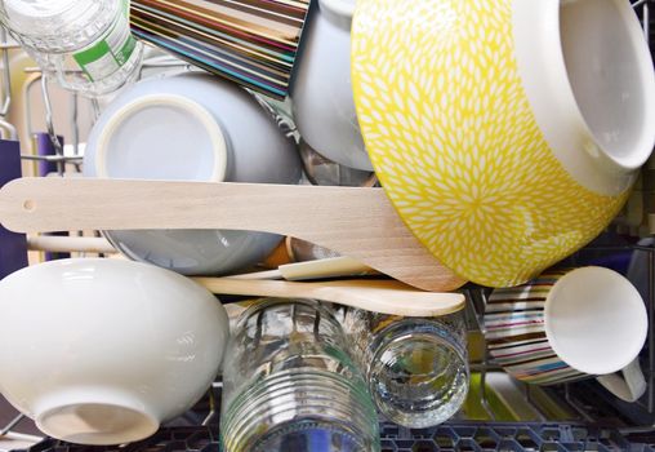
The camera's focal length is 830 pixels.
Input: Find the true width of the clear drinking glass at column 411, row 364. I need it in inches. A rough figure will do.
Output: 3
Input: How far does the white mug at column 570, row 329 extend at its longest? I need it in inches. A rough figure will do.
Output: 4
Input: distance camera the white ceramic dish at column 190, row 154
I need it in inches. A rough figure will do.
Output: 23
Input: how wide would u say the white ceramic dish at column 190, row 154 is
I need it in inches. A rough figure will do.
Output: 6
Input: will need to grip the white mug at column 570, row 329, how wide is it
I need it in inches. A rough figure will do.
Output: 3
